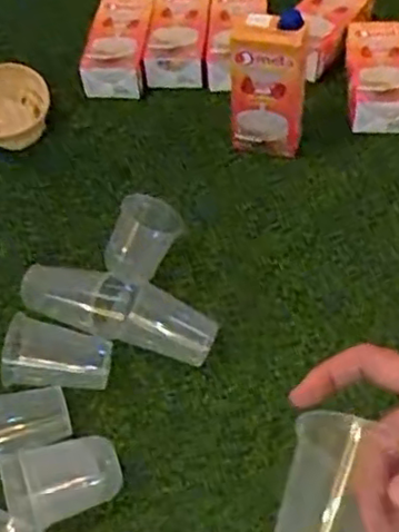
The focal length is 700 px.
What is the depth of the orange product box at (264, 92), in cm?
98.5
